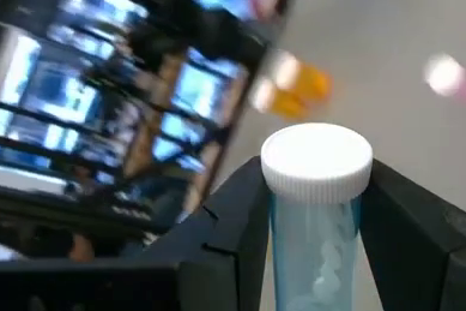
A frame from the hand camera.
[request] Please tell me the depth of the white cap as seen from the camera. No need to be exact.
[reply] about 9 centimetres
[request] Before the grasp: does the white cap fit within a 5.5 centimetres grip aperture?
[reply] yes
